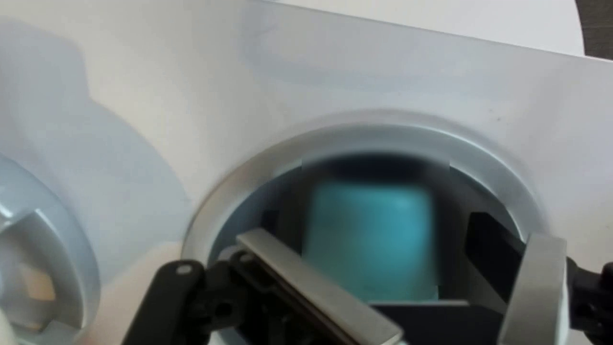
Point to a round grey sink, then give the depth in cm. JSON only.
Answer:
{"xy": [383, 139], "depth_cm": 12.5}

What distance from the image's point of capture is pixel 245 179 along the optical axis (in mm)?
131

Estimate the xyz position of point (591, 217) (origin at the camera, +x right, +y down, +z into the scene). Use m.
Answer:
(0.112, 0.017, 0.139)

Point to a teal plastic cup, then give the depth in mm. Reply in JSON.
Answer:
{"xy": [369, 240], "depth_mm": 144}

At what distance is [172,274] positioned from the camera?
99mm

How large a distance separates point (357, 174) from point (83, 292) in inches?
4.81

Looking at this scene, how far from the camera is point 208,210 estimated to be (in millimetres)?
136

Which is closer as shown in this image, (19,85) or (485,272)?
(19,85)

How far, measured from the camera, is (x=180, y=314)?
85mm

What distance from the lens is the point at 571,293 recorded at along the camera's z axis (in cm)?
9.1

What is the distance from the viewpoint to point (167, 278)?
98 millimetres

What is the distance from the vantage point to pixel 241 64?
114 millimetres

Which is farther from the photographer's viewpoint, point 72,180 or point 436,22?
point 72,180

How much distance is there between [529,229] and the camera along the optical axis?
0.141 metres

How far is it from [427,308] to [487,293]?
3.27 inches

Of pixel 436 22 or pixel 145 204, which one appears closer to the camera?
pixel 436 22

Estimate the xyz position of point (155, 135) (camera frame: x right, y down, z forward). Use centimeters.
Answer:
(-5.4, -1.4, 12.4)

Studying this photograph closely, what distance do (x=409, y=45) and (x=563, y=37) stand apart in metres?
0.048
